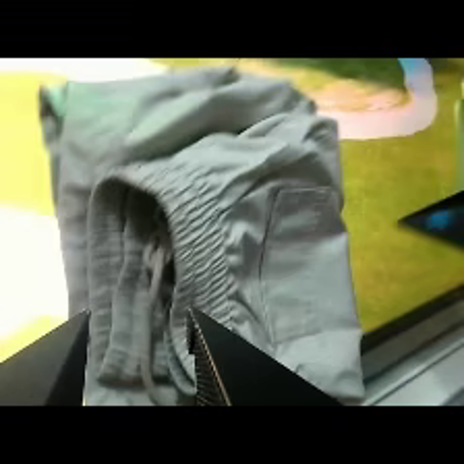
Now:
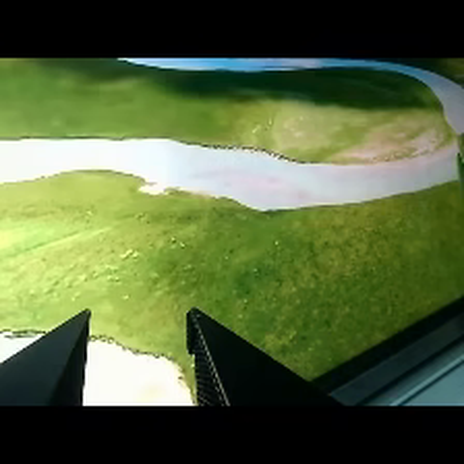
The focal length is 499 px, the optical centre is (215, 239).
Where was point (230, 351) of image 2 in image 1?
on the gripper
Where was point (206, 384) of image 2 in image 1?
on the gripper
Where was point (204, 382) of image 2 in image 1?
on the gripper
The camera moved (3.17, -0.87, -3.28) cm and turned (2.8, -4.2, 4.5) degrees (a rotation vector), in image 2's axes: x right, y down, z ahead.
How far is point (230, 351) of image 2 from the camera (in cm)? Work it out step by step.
Match in image 1: it moves with the camera, so can't triangulate
Depth ≈ 12.8 cm
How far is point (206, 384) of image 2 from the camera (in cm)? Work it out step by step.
Match in image 1: it moves with the camera, so can't triangulate
Depth ≈ 13.8 cm
